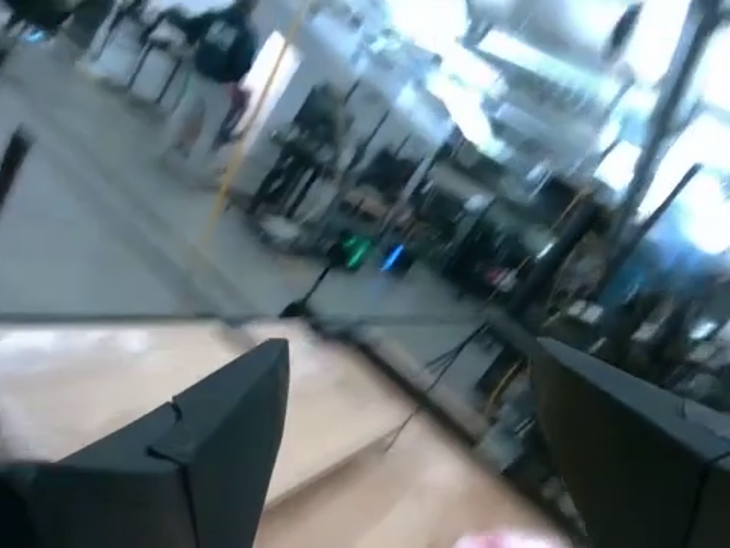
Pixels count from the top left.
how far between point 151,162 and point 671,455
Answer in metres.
5.12
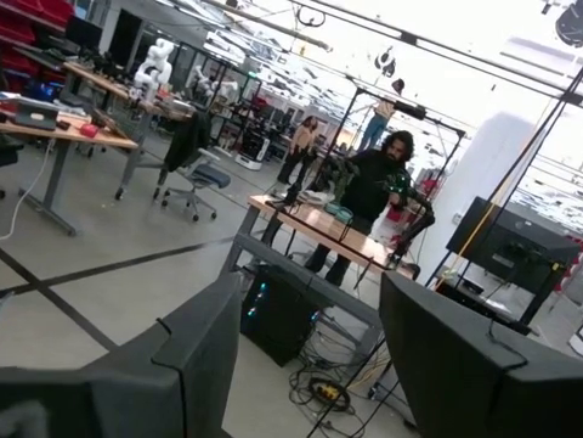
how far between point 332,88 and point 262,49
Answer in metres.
1.02
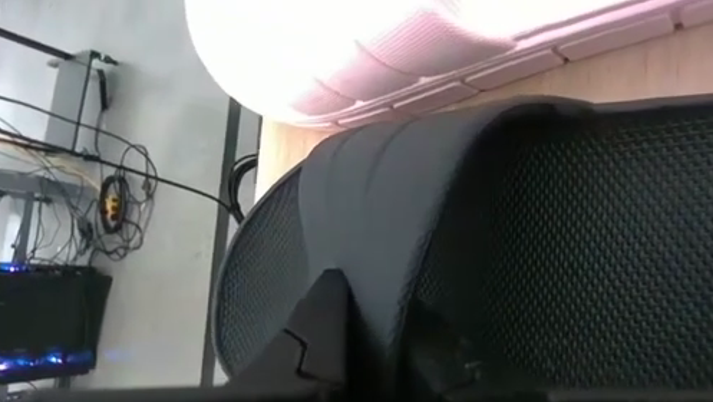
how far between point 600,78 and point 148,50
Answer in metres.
2.34
